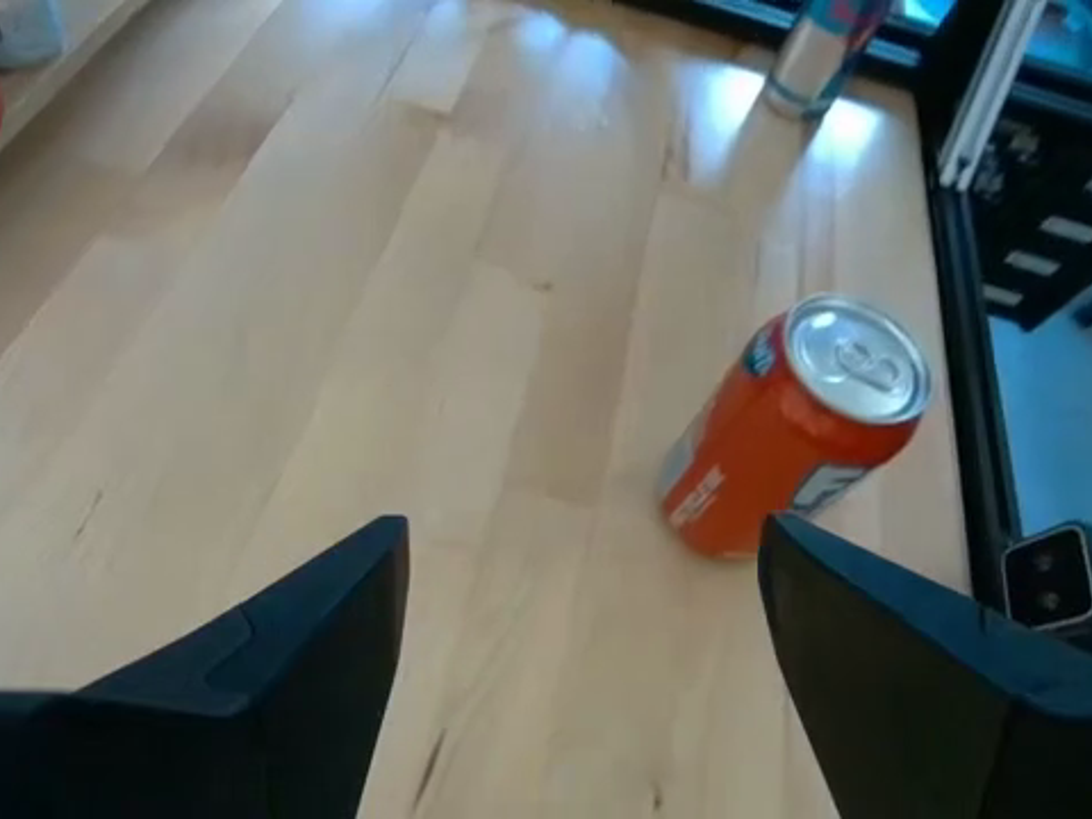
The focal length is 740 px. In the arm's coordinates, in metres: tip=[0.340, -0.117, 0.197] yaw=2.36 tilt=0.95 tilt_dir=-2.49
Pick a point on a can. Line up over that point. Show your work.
Can: pixel (808, 417)
Where the gripper would land: (431, 763)
Error right in the image ≈ 0.109 m
Error up in the image ≈ 0.093 m
Image right, in the arm's axes = (cos(yaw), sin(yaw)) = (cos(2.36), sin(2.36)) = (-0.710, 0.704)
Image up, in the arm's axes = (-sin(yaw), cos(yaw)) = (-0.704, -0.710)
Move = error right · image right + error up · image up = 0.109 · (-0.710, 0.704) + 0.093 · (-0.704, -0.710) = (-0.143, 0.011) m
Target = tip + move = (0.340, -0.117) + (-0.143, 0.011) = (0.197, -0.106) m
Distance to move = √((-0.143)² + 0.011²) = 0.143 m
Lined up already (within 0.02 m)? 0.143 ≥ 0.02, so no
